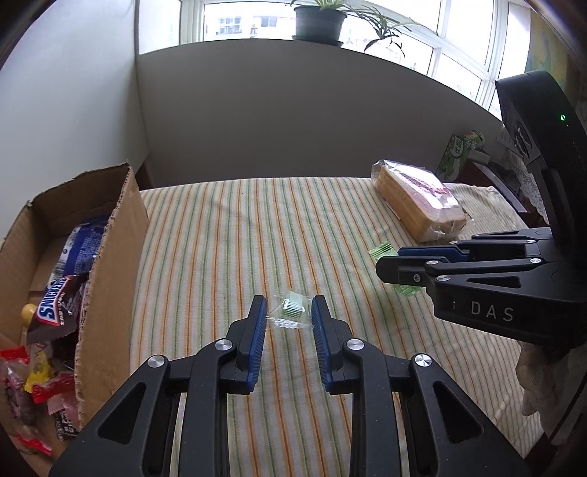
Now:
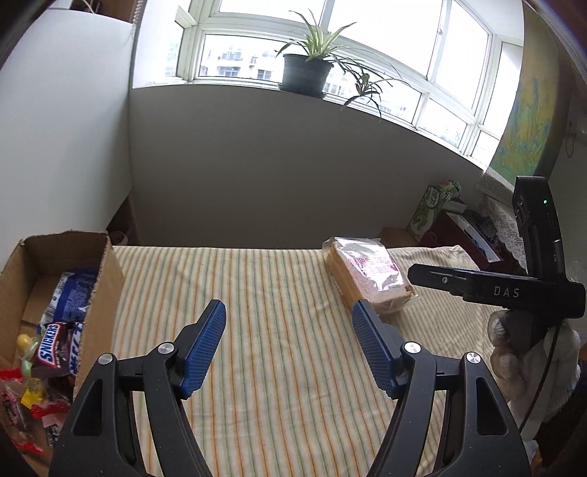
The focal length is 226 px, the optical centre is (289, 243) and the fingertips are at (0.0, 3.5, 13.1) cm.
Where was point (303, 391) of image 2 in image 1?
[381, 324]
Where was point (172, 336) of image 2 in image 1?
[213, 274]
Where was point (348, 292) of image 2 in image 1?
[406, 214]
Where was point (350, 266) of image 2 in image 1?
[406, 186]
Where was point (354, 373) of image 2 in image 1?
[428, 301]
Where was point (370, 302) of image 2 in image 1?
[434, 221]
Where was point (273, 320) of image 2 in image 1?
[334, 245]
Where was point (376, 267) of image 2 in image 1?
[431, 188]
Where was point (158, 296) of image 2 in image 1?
[192, 231]
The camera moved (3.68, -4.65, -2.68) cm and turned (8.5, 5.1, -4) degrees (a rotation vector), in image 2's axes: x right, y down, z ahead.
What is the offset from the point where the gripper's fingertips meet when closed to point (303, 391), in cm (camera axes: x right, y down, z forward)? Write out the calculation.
In image 1: (381, 324)
Lens distortion: too large to triangulate
Depth ~ 17.0 cm
Right of the camera ~ 1.3 cm
Down from the camera ~ 13.1 cm
Offset = (right, down, depth) - fingertips = (1.3, 13.1, 17.0) - (0.0, 3.5, 13.1) = (1.3, 9.6, 3.9) cm
Between the fingers? no
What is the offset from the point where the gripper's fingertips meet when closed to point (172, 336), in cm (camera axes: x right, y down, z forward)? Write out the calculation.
In image 1: (213, 274)
Lens distortion: too large to triangulate
Depth ~ 18.0 cm
Right of the camera ~ -11.0 cm
Down from the camera ~ 8.7 cm
Offset = (right, down, depth) - fingertips = (-11.0, 8.7, 18.0) - (0.0, 3.5, 13.1) = (-11.0, 5.2, 4.9) cm
Between the fingers? no
